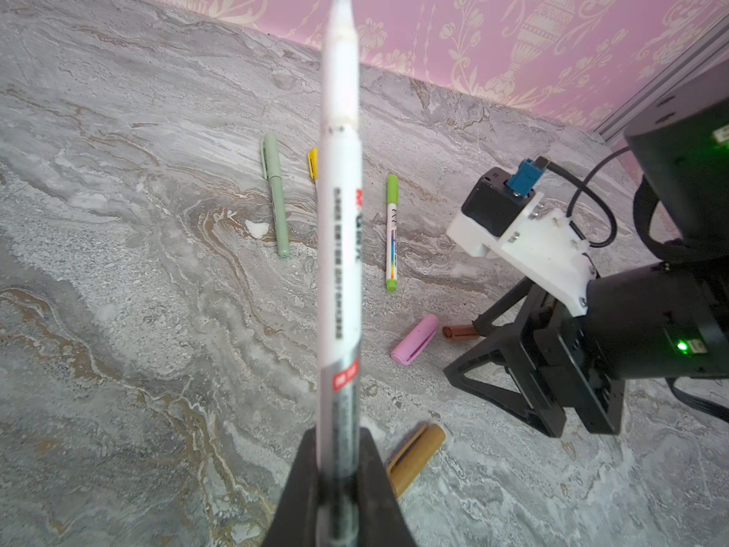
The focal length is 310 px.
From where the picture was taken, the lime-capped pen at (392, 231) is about 12.7 in away.
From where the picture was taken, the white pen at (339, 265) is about 2.7 in away.
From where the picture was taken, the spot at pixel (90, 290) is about 7.8 in away.
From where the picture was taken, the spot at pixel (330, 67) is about 2.5 in away.
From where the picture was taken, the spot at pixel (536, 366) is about 7.4 in away.
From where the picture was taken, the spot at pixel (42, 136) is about 9.1 in away.
